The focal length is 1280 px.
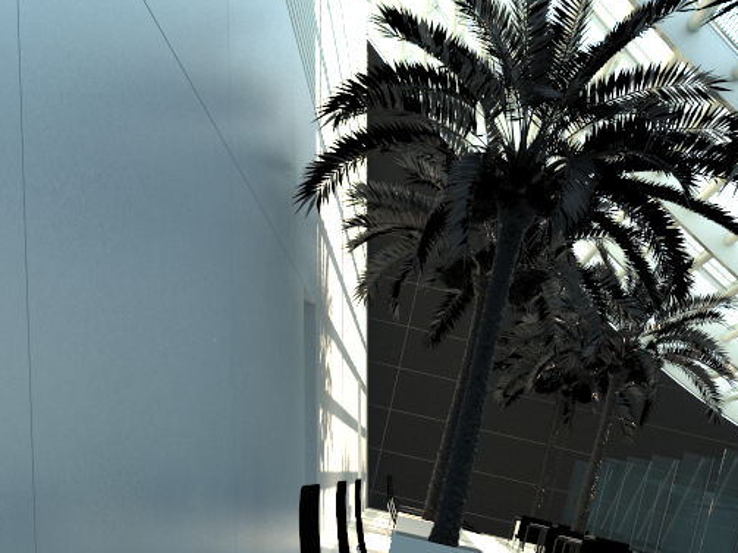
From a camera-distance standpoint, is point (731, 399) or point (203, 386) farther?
point (731, 399)

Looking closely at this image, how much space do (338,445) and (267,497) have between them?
1132 cm

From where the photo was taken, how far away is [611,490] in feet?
97.2

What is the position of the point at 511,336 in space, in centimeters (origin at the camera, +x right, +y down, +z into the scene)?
(302, 125, 2781)

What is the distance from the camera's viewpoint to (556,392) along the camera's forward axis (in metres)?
35.1

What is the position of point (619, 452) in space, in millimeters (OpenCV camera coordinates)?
(7437, 5057, 37852)

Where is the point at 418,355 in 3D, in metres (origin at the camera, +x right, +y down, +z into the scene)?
(1.46, 2.29, 38.47)

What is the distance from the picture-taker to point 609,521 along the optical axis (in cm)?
2953

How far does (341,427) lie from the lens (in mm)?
23715

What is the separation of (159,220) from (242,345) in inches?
128

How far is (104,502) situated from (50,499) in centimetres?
81

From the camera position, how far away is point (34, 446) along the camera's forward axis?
4397 millimetres

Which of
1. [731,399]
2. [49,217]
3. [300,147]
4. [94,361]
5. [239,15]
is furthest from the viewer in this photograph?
[731,399]

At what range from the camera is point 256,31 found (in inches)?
452

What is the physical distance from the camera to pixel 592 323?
746 inches

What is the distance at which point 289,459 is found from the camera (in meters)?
13.6

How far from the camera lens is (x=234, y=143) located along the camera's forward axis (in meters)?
9.86

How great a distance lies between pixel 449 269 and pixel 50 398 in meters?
15.0

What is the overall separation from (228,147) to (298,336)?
5643mm

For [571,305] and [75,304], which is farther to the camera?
[571,305]

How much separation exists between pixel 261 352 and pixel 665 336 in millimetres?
17260

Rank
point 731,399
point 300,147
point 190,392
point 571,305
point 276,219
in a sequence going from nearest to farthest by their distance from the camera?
point 190,392 < point 276,219 < point 300,147 < point 571,305 < point 731,399

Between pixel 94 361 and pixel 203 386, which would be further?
pixel 203 386
